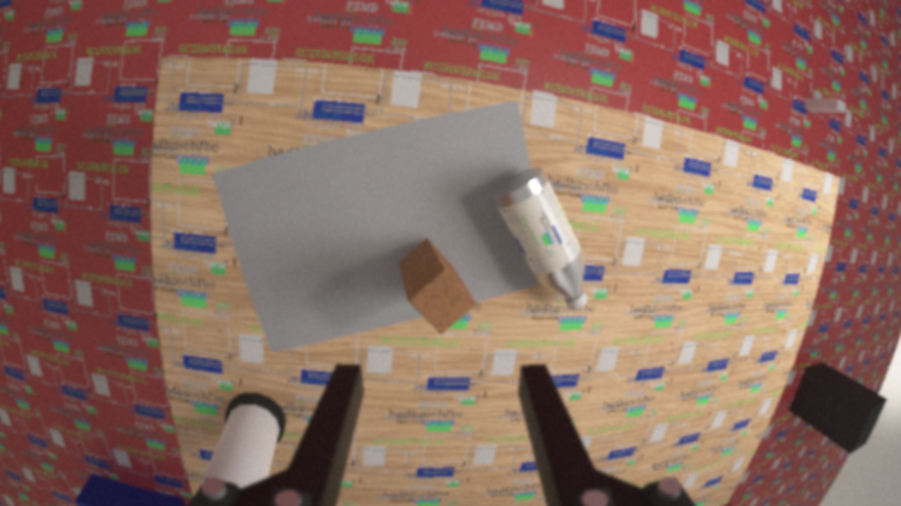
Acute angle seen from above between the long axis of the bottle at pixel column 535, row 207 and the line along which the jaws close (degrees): 60
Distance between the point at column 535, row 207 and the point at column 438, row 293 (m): 0.154
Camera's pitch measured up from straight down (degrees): 18
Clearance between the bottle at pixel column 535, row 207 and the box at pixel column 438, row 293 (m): 0.081
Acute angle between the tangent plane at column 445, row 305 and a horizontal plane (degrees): 0
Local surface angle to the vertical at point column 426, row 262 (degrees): 0
